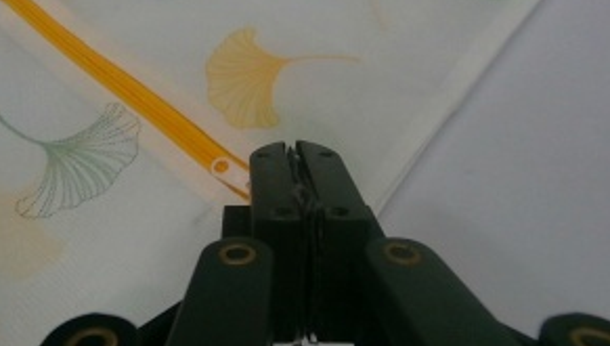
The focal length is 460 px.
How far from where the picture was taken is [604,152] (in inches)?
6.77

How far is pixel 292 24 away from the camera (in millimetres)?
195

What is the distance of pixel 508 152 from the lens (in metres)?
0.171

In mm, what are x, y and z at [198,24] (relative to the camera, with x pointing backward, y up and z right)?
(-197, 67, -48)

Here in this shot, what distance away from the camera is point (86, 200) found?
15.7 centimetres

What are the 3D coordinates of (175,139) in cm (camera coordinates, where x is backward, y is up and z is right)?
(-16.8, 1.3, -5.0)

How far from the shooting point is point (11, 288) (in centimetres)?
14.3

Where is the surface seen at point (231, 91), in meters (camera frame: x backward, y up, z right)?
(-0.178, 0.032, -0.029)

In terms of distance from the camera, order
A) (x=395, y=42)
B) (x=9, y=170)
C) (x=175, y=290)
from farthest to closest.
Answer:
1. (x=395, y=42)
2. (x=9, y=170)
3. (x=175, y=290)

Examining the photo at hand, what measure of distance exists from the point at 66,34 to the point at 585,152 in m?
0.217

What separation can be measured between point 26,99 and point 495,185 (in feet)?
0.612

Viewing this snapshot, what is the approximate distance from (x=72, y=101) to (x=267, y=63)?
0.082 meters

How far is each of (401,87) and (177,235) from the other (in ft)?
0.333

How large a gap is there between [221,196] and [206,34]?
3.09 inches

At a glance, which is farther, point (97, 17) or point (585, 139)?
point (97, 17)

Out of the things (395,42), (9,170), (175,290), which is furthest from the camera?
(395,42)

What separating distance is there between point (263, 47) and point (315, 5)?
0.033 m

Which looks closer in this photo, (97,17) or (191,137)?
(191,137)

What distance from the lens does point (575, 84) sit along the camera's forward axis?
0.609 ft

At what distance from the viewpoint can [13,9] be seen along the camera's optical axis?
20.6cm

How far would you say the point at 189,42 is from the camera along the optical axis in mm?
192

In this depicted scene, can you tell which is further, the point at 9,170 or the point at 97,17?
the point at 97,17

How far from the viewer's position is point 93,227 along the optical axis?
152 mm
